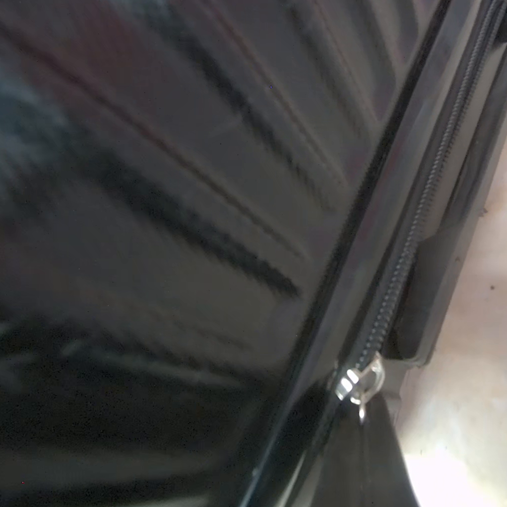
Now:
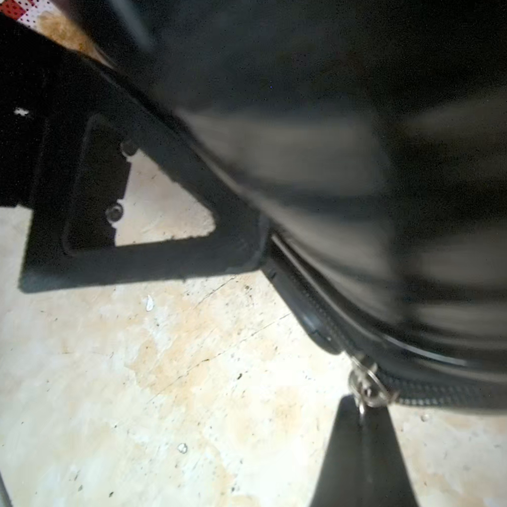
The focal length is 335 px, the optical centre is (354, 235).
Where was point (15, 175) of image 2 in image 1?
moved
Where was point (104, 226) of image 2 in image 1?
moved
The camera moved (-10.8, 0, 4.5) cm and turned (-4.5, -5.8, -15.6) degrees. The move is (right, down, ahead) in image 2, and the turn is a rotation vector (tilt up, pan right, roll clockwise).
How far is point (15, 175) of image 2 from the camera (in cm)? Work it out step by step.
In image 1: it moved, so can't triangulate
Estimated depth ≈ 10.6 cm
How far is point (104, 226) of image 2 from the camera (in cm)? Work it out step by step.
In image 1: it moved, so can't triangulate
Estimated depth ≈ 11.1 cm
